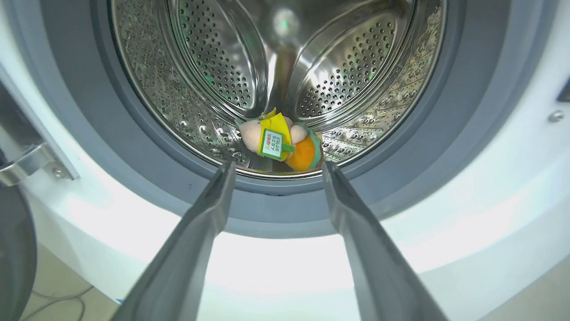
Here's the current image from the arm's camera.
camera depth of the spot at <239, 272>:
28.2 centimeters
depth to the washing machine at <490, 187>:
18.7 centimeters
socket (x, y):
Not in this picture
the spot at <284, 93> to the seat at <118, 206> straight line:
Not in view
